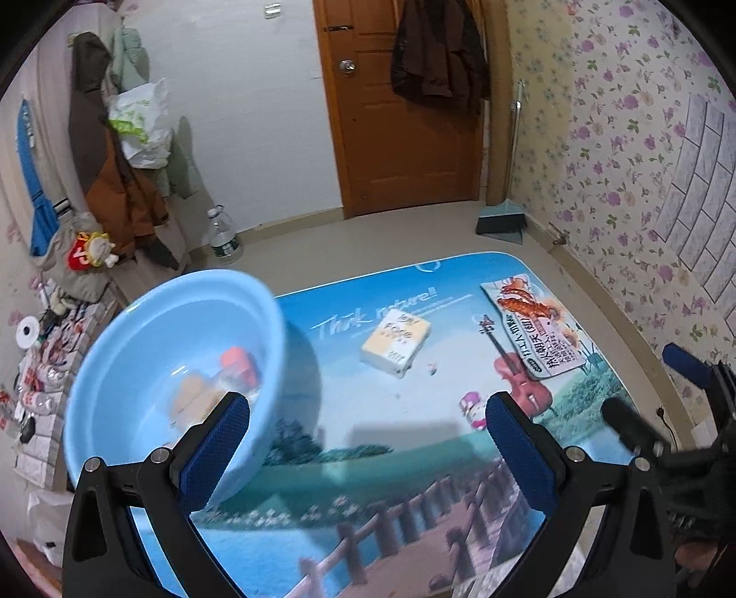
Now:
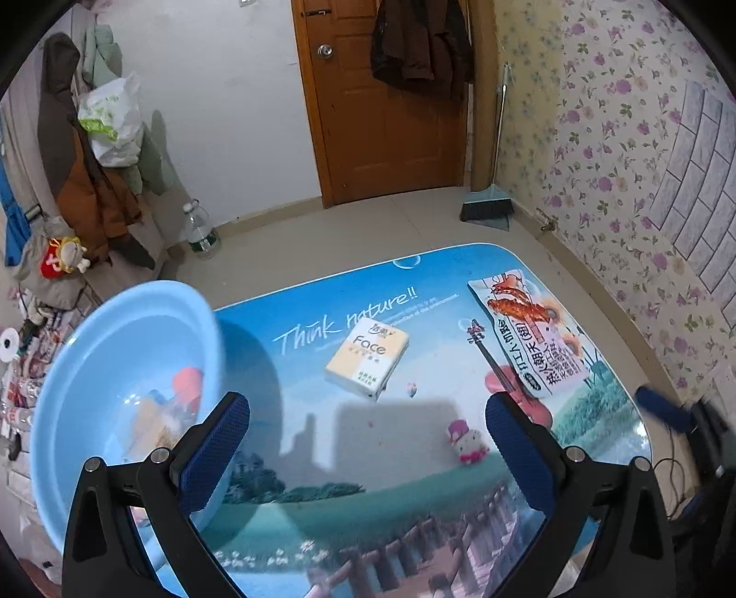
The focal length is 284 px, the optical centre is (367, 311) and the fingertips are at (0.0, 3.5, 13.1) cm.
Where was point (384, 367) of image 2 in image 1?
[411, 348]
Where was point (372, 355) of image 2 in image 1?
[400, 338]
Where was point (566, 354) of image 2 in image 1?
[564, 345]
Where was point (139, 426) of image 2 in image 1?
[182, 401]
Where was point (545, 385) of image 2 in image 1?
[545, 368]
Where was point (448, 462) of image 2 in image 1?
[463, 428]
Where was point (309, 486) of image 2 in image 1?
[343, 448]
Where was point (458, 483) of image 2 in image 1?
[472, 446]
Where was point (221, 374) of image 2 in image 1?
[282, 347]
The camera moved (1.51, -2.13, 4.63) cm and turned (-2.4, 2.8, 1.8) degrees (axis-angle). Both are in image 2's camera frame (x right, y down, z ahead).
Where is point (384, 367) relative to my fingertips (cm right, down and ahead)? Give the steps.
Same point in image 1: (411, 348)
Lens distortion: small
Without the rotation = (411, 348) rotated by (2.4, -2.8, -1.8) degrees = (398, 335)
Disparity in y = 335 - 367 = -32 px
Pixels from centre = 335 - 311 = 24 px
Depth = (focal length * move down - pixels from centre * move ahead) / disparity = (284 * (-2.13) - 24 * 4.63) / (-32) = (-604.92 - 111.12) / (-32) = -716.04 / (-32) = 22.4 cm
Right of the camera = (x - centre x) * depth / focal length = (384 - 367) * 22.4 / 284 = 1.3 cm
Down from the camera = (y - centre y) * depth / focal length = (367 - 311) * 22.4 / 284 = 4.4 cm
Offset = (right, down, depth) - fingertips = (1.3, 4.4, 22.4) - (0.0, 3.5, 13.1) = (1.3, 0.9, 9.3) cm
Between the fingers? no
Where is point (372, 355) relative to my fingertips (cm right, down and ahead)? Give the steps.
Same point in image 1: (400, 338)
Lens distortion: small
Without the rotation = (400, 338) rotated by (2.4, -2.8, -1.8) degrees = (387, 325)
Disparity in y = 325 - 355 = -30 px
Pixels from centre = 325 - 311 = 14 px
Depth = (focal length * move down - pixels from centre * move ahead) / disparity = (284 * (-2.13) - 14 * 4.63) / (-30) = (-604.92 - 64.82) / (-30) = -669.74 / (-30) = 22.3 cm
Right of the camera = (x - centre x) * depth / focal length = (372 - 367) * 22.3 / 284 = 0.4 cm
Down from the camera = (y - centre y) * depth / focal length = (355 - 311) * 22.3 / 284 = 3.5 cm
Offset = (right, down, depth) - fingertips = (0.4, 3.5, 22.3) - (0.0, 3.5, 13.1) = (0.4, 0.0, 9.2) cm
Between the fingers? no
